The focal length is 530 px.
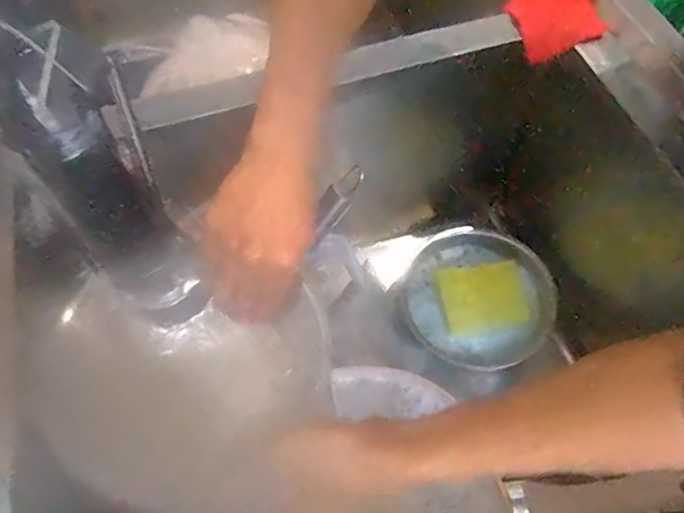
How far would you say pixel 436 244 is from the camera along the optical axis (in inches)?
26.54

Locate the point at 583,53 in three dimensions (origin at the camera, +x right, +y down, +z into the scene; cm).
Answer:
(22.3, -18.7, 48.1)

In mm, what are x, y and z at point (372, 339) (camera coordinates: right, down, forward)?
(37, 99, 641)

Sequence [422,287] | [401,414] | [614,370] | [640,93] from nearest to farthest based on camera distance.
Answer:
[614,370], [640,93], [401,414], [422,287]

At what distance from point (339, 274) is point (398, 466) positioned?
0.403m

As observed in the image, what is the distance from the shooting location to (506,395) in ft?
1.016

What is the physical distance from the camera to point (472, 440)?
0.297 metres

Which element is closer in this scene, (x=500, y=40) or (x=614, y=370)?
(x=614, y=370)

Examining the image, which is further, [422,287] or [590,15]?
[422,287]

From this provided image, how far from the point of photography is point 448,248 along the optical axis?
66.5 centimetres

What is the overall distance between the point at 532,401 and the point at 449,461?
58mm

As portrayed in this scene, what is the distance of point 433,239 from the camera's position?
680 millimetres

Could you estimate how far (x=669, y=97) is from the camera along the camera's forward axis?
443 millimetres

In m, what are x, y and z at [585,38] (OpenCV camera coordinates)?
(0.224, -0.200, 0.478)

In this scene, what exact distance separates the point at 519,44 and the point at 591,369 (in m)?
0.327

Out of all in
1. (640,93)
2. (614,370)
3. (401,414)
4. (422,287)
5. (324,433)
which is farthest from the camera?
(422,287)

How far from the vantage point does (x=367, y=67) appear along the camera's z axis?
472 millimetres

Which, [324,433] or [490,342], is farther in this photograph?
[490,342]

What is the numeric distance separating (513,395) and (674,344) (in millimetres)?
88

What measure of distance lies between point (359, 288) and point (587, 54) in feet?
1.187

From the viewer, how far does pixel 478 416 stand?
30.6cm

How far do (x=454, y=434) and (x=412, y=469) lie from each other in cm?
3.1

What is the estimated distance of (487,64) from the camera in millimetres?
496
